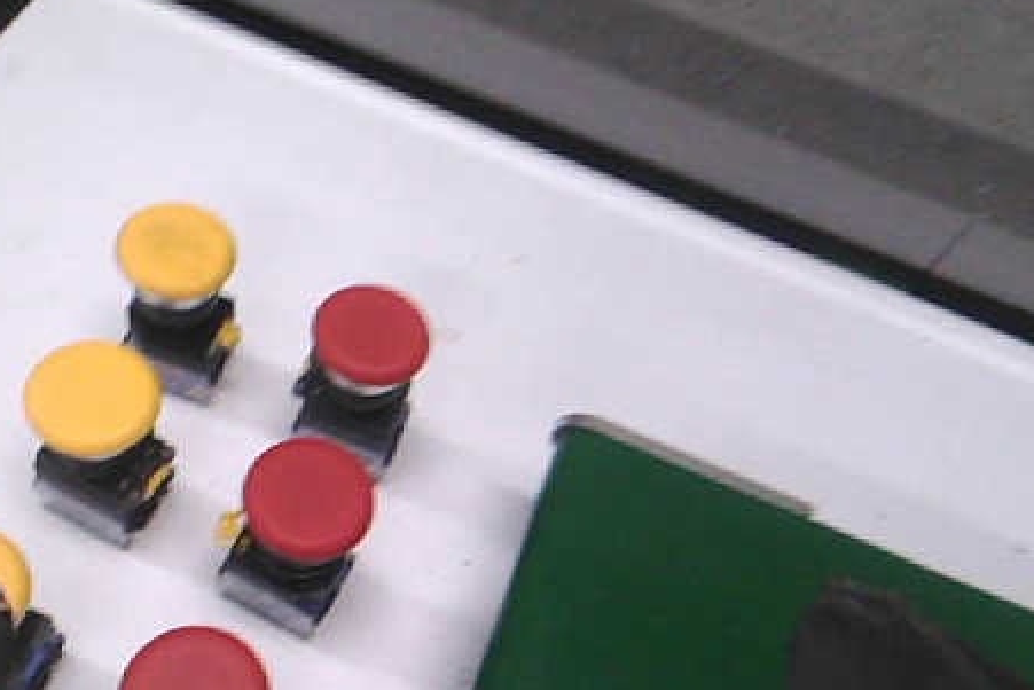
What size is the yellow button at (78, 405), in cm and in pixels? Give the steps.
Actual span ≈ 3.7 cm
Opposite edges: (35, 427), (152, 369)
Span in the image = √((152 − 35)² + (427 − 369)²) = 131 px
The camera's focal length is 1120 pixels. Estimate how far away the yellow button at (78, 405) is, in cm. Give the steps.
Distance = focal length × actual span ÷ span in the image = 1120 × 3.7 ÷ 131 = 31.6 cm
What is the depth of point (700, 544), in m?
0.336
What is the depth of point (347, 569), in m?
0.357
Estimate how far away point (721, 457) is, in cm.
43.5
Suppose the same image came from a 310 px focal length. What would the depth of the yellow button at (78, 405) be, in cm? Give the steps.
Distance = focal length × actual span ÷ span in the image = 310 × 3.7 ÷ 131 = 8.8 cm
